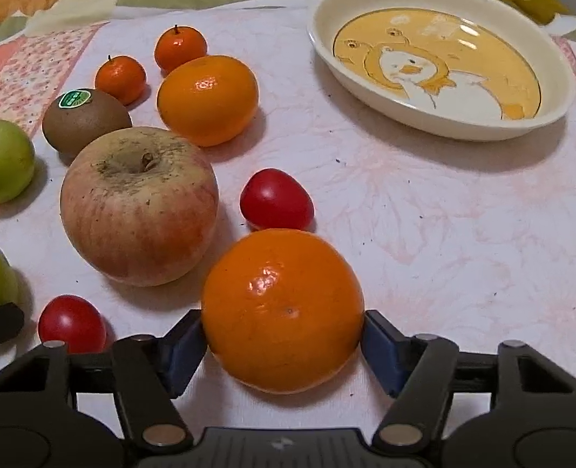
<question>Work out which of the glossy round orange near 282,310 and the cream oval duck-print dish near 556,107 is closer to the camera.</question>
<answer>The glossy round orange</answer>
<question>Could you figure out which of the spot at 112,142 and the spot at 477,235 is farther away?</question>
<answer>The spot at 477,235</answer>
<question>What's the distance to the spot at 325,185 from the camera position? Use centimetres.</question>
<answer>About 21.6cm</answer>
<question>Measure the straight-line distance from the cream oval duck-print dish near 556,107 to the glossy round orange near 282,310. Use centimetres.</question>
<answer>About 21.7cm</answer>
